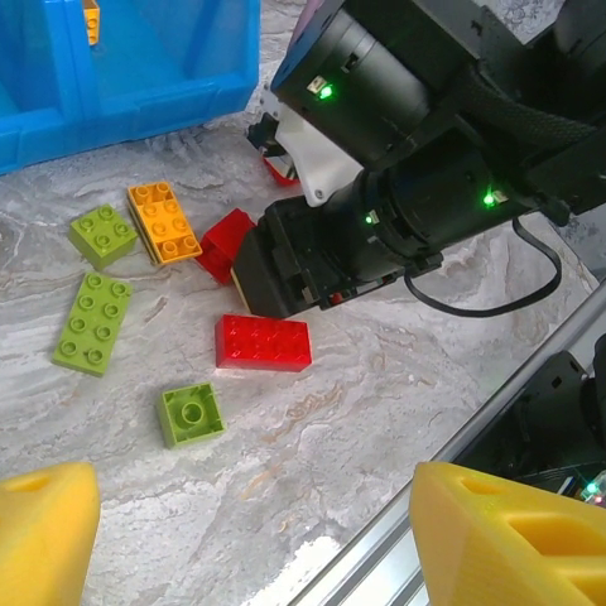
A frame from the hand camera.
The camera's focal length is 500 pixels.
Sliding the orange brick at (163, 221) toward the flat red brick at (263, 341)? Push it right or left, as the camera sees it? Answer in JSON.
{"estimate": "right"}
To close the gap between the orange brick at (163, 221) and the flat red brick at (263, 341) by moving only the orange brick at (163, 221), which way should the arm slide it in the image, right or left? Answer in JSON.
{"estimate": "right"}
